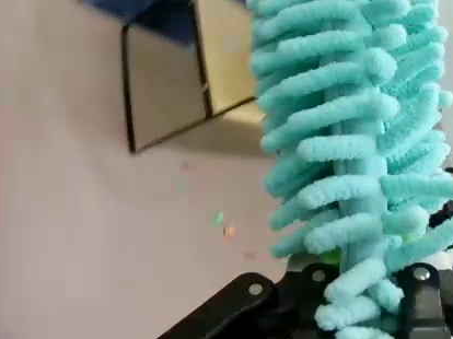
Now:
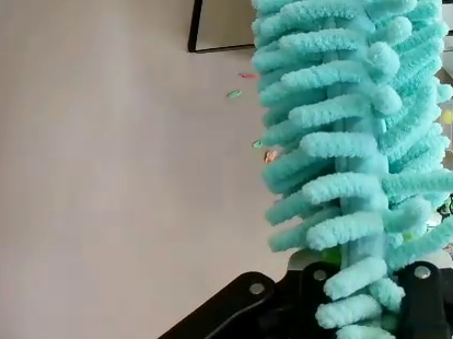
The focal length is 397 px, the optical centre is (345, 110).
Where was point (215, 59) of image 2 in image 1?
[154, 156]
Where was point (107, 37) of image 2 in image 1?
[61, 154]
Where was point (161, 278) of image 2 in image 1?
out of view
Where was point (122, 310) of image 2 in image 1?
out of view
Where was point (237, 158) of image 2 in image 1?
[198, 238]
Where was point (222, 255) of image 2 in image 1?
hidden
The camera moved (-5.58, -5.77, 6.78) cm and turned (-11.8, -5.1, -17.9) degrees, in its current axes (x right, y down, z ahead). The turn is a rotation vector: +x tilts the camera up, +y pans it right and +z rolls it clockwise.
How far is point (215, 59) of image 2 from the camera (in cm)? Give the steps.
Same point in image 1: (154, 156)
Lens distortion: too large to triangulate
Depth by eye ≈ 47.6 cm
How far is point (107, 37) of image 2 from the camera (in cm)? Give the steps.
Same point in image 1: (61, 154)
Lens distortion: too large to triangulate
Depth by eye ≈ 33.4 cm
